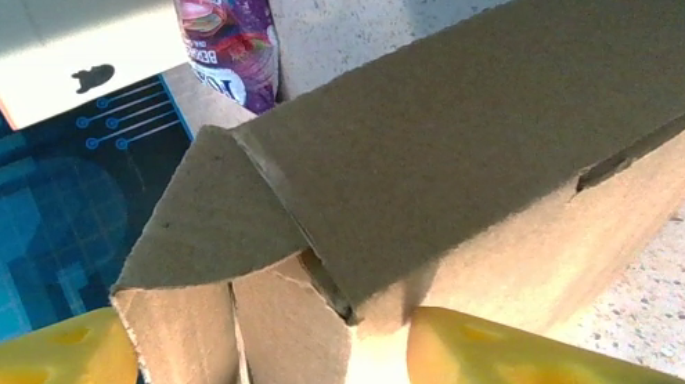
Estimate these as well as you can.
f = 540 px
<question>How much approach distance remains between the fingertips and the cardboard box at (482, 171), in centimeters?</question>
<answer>1.3 centimeters</answer>
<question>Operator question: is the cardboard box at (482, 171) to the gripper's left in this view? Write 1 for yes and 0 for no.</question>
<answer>0</answer>
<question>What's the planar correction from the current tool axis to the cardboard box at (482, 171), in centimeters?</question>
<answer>3.6 centimeters right, 2.5 centimeters up</answer>
